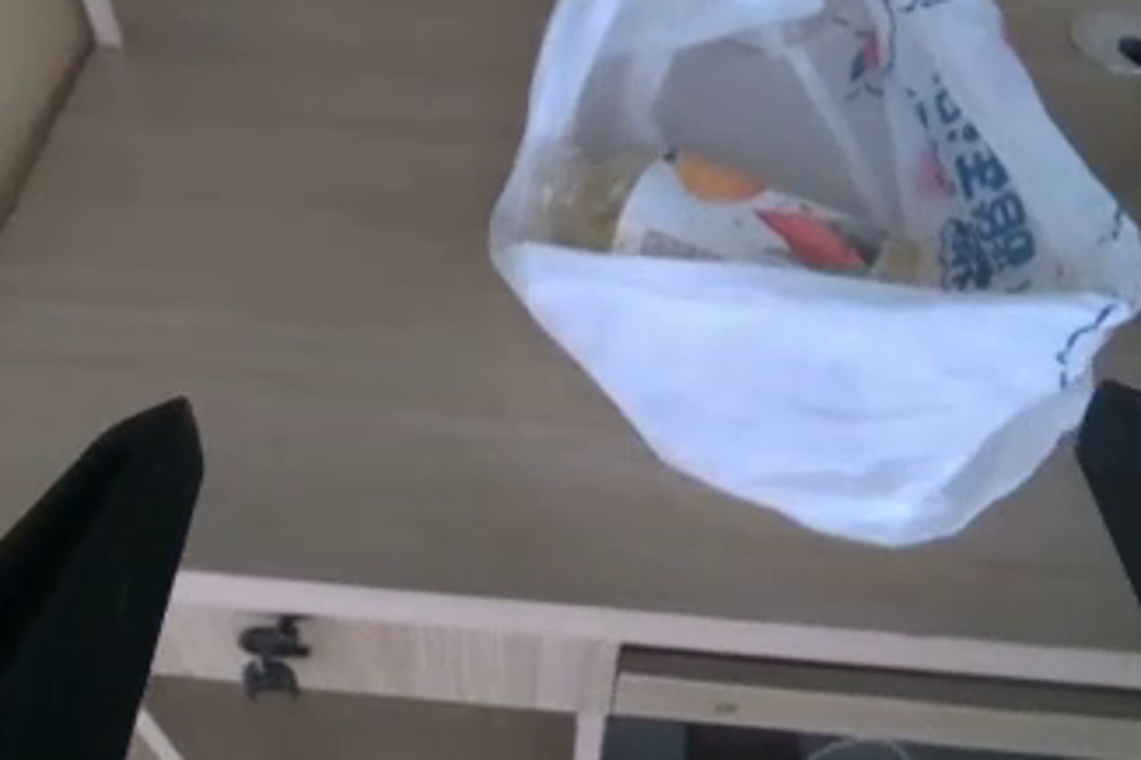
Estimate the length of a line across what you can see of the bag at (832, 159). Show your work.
Physical size ~ 19.4 cm
Edges: (569, 353), (1003, 34)
Apparent size = sqrt((1003 - 569)**2 + (353 - 34)**2) = 539 px
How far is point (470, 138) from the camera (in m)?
0.598
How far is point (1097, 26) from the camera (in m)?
0.651
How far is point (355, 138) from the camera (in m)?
0.598
